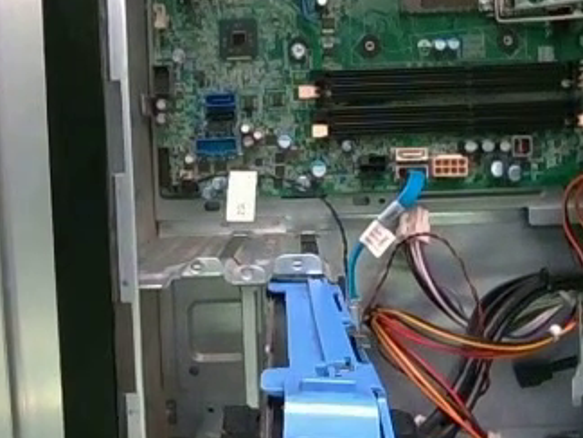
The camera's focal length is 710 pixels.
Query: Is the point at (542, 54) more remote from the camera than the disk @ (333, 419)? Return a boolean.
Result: true
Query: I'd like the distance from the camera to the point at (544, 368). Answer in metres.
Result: Maybe 0.416 metres.
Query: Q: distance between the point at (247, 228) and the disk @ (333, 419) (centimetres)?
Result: 28.6 centimetres or so.
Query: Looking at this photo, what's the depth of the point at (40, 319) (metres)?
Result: Approximately 0.424 metres.
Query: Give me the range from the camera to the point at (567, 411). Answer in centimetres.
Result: It's roughly 42.2 centimetres from the lens.
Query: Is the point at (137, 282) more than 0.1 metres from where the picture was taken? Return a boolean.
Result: true
